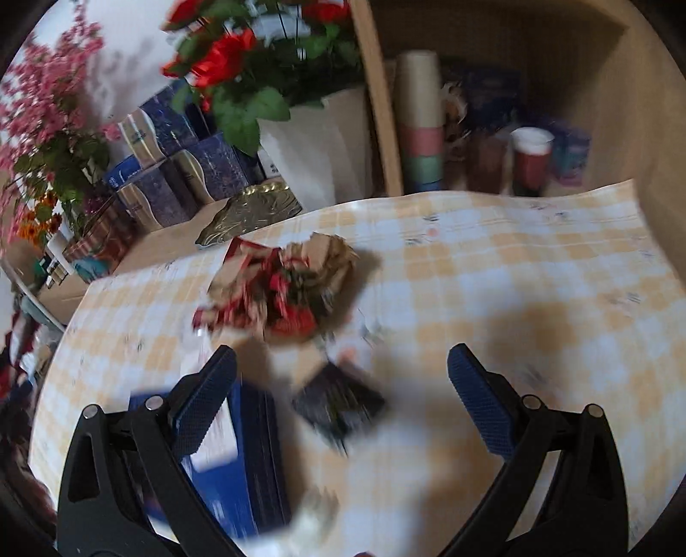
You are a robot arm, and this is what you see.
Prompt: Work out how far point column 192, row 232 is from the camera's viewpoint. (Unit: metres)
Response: 0.507

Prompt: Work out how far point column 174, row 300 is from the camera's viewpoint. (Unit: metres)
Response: 0.314

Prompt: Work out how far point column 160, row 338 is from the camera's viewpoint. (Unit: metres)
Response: 0.269

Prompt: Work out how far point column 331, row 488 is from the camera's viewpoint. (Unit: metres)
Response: 0.139

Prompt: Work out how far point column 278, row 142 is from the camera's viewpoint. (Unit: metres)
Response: 0.303

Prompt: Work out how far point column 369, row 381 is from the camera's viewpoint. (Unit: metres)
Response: 0.193

